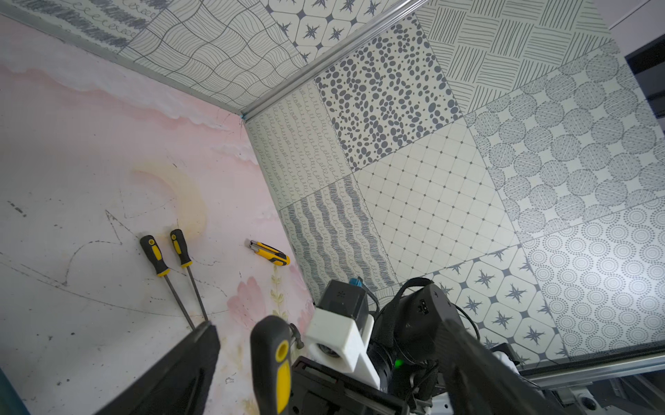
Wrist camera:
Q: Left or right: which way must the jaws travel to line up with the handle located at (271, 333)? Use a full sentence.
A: To center on the handle located at (271, 333), the arm must translate left.
